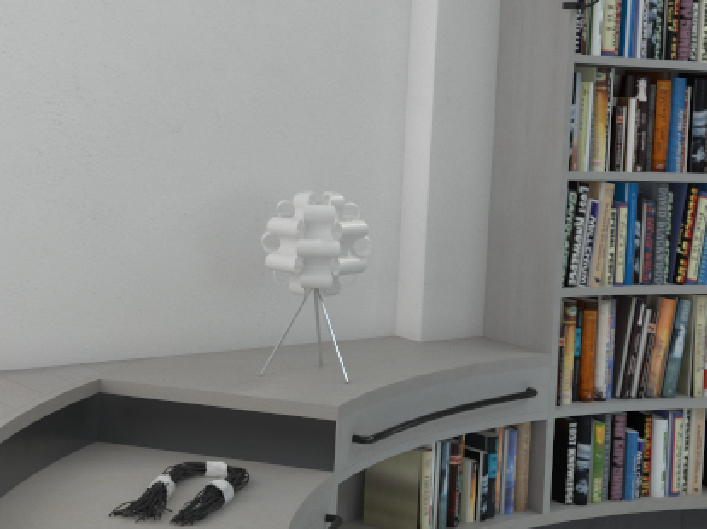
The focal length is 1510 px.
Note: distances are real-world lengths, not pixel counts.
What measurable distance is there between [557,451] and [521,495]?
0.22 metres

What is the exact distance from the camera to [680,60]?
503cm

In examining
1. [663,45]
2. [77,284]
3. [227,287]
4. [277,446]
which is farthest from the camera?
[663,45]

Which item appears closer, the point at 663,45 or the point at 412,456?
the point at 412,456

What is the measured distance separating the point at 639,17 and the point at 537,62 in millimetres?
382

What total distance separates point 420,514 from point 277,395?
79 centimetres

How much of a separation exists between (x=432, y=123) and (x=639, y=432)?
130 cm

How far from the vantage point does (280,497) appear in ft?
12.4

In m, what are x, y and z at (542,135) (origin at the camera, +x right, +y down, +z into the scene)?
(0.61, -0.42, 4.88)

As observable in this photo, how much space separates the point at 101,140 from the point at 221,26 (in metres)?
0.52

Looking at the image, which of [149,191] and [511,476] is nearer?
[149,191]

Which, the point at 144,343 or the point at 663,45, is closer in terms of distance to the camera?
the point at 144,343

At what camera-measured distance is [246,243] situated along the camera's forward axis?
15.4 feet

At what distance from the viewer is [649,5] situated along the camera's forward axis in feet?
16.2

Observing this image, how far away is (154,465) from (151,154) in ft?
3.10

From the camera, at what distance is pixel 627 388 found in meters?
5.13

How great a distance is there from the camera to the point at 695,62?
5.00 m

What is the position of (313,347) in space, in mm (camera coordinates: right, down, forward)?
(-124, 257, 4828)

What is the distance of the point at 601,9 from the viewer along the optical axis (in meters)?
4.84

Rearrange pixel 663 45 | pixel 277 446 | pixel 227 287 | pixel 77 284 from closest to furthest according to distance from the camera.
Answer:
pixel 277 446
pixel 77 284
pixel 227 287
pixel 663 45

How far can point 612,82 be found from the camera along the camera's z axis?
16.2ft

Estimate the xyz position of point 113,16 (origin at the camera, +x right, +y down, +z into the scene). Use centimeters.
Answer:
(-68, -71, 433)

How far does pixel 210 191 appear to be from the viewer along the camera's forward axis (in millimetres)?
4600
